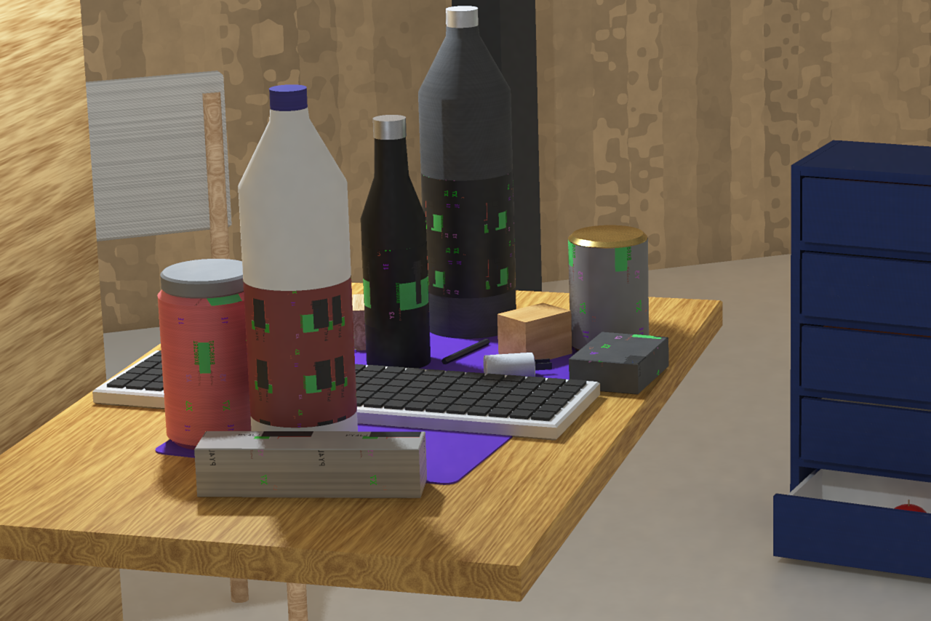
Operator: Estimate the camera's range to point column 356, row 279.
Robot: 5.85 m.
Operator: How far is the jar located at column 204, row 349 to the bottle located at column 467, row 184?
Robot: 0.40 m.
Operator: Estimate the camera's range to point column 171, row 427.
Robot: 2.20 m.
